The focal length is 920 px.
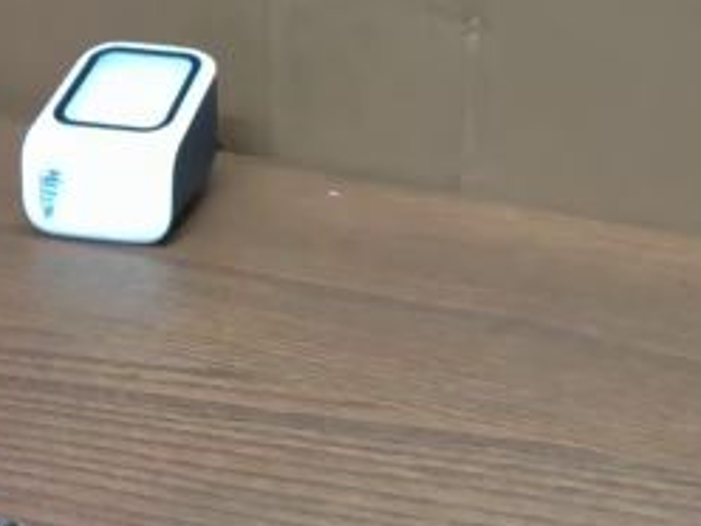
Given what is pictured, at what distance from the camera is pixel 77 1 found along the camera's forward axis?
720mm

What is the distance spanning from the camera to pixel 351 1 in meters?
0.634

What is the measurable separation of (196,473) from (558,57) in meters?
0.361

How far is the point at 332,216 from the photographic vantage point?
2.043ft

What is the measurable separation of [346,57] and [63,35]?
0.760ft

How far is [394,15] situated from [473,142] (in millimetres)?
103

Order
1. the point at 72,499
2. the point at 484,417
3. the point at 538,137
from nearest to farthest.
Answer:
the point at 72,499 → the point at 484,417 → the point at 538,137

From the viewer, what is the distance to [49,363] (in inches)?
18.32

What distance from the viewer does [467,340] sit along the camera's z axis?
0.486 m

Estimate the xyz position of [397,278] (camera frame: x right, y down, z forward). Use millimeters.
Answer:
(30, 9, 546)

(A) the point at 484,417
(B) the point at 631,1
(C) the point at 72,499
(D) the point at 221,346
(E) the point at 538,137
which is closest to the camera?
(C) the point at 72,499

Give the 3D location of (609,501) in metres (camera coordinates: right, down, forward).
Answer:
(0.109, 0.100, 0.375)

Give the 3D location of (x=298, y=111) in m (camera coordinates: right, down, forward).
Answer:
(-0.035, -0.112, 0.687)

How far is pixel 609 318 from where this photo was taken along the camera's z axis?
508 millimetres

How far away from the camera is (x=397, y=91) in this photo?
0.650m

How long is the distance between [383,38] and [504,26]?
0.287 ft

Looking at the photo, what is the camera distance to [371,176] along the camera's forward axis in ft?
2.253

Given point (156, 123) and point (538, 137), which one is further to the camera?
point (538, 137)

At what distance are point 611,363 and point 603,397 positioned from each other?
0.031 metres

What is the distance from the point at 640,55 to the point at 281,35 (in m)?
0.255

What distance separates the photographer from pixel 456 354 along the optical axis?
0.474m

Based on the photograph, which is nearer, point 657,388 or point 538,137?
point 657,388

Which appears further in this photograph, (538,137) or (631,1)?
(538,137)
